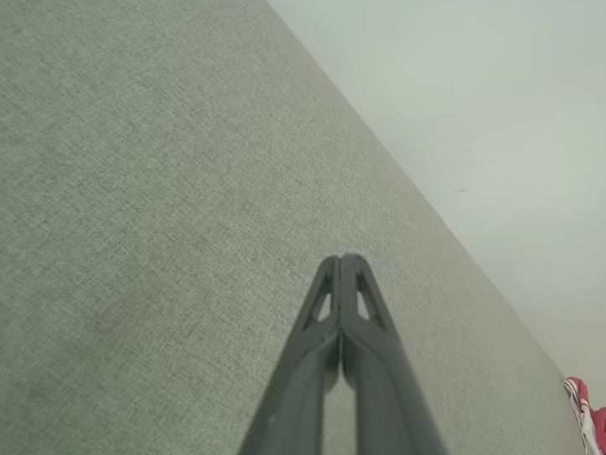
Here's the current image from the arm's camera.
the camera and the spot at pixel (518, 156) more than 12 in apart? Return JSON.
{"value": true}

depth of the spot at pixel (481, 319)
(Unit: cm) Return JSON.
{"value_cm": 41.5}

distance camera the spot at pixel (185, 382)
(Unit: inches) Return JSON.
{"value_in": 7.0}

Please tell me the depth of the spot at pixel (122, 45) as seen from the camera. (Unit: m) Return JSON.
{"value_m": 0.236}

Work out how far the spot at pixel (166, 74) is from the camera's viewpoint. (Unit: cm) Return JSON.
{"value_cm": 24.9}

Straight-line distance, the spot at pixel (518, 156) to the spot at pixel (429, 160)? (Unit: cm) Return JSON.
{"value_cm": 13.0}

